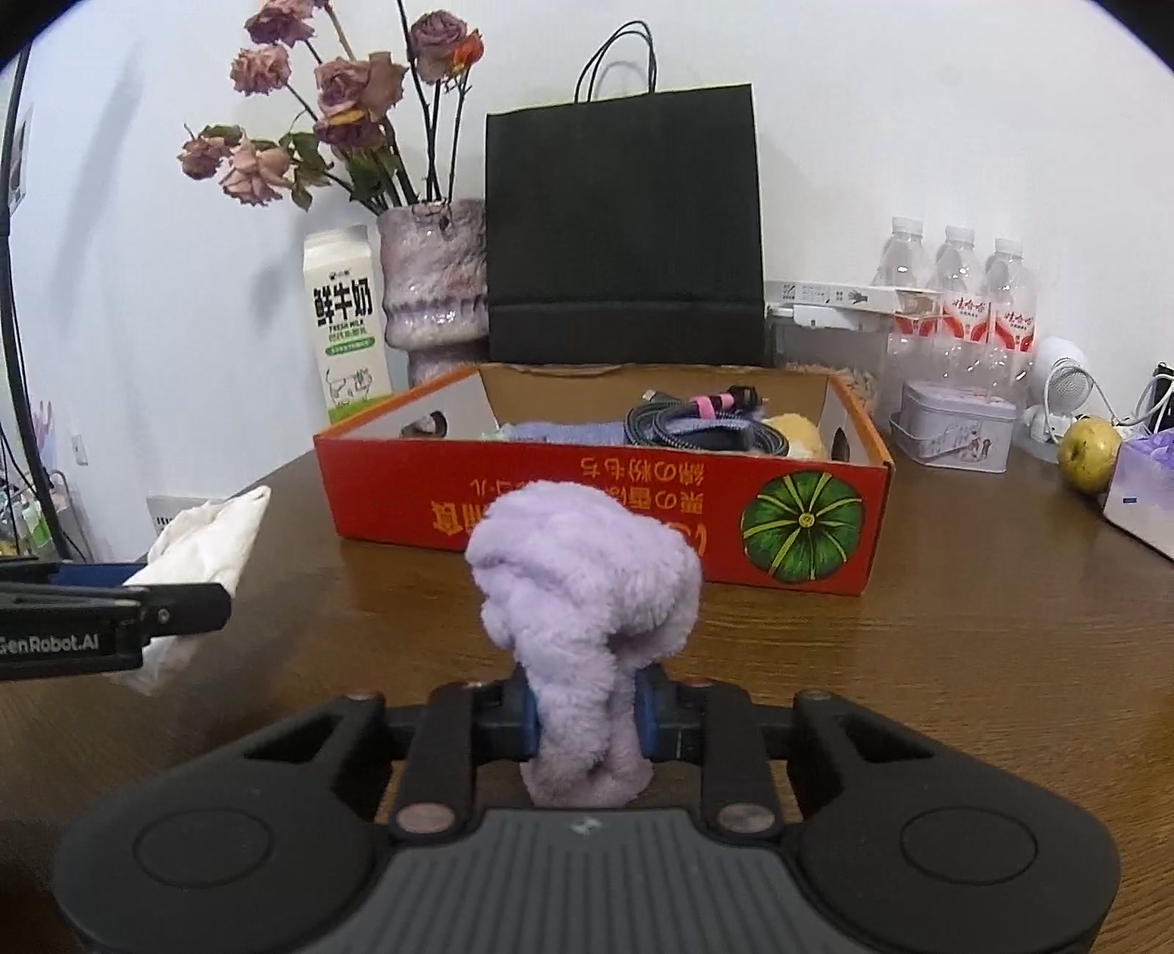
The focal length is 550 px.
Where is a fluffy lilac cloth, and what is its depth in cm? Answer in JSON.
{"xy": [588, 588], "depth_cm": 10.0}
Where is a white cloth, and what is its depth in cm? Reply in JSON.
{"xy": [205, 544], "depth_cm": 18.7}
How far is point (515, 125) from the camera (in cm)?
39.6
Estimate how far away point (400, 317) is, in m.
0.485
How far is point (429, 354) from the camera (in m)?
0.508
